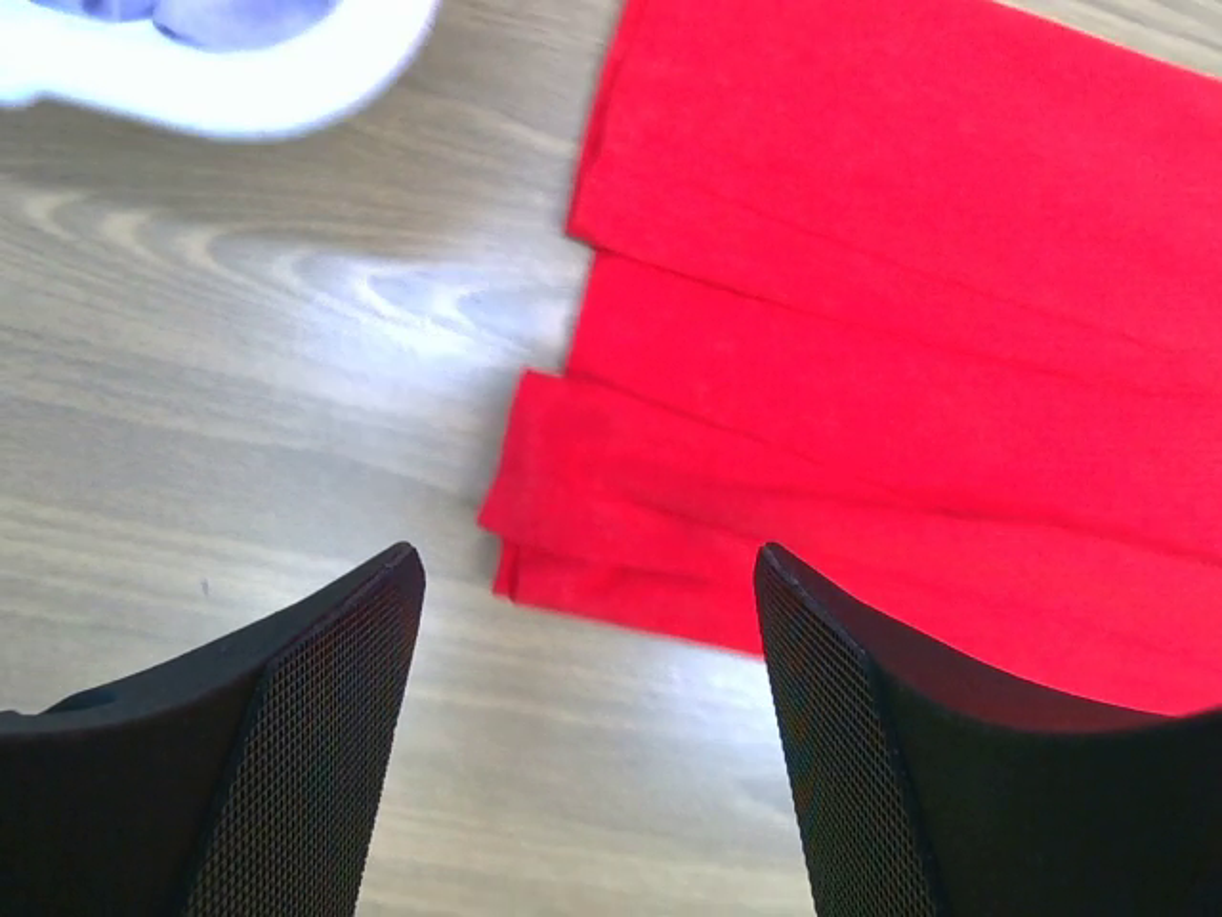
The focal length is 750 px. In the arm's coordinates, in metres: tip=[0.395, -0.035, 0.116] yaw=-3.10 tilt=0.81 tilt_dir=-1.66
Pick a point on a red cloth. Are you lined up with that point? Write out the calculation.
Red cloth: at (902, 325)
Where the gripper would land if it went straight down: (556, 503)
Gap right in the picture: about 0.120 m
Gap up in the picture: about 0.060 m
Picture right, in the arm's axes = (cos(yaw), sin(yaw)) = (cos(-3.10), sin(-3.10)) = (-0.999, -0.042)
Picture up, in the arm's axes = (-sin(yaw), cos(yaw)) = (0.042, -0.999)
Move = gap right * picture right + gap up * picture up = 0.120 * (-0.999, -0.042) + 0.060 * (0.042, -0.999) = (-0.117, -0.065) m
Target = tip + move = (0.395, -0.035) + (-0.117, -0.065) = (0.278, -0.100) m
Distance to move = sqrt((-0.117)^2 + (-0.065)^2) = 0.134 m
Lined up (within 0.02 m)? 0.134 >= 0.02, so no
